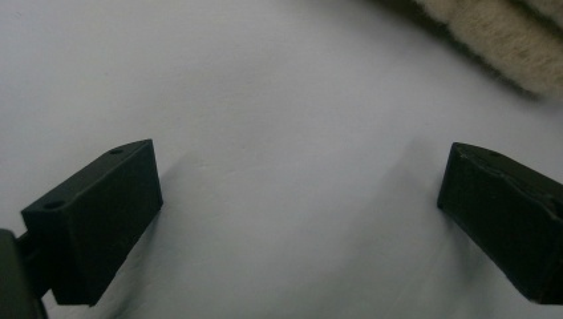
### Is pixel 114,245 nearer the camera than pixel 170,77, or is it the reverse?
pixel 114,245

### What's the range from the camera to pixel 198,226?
about 3.6 inches

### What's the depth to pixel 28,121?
about 4.2 inches

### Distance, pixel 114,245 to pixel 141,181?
about 0.7 inches

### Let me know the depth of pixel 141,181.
about 2.9 inches

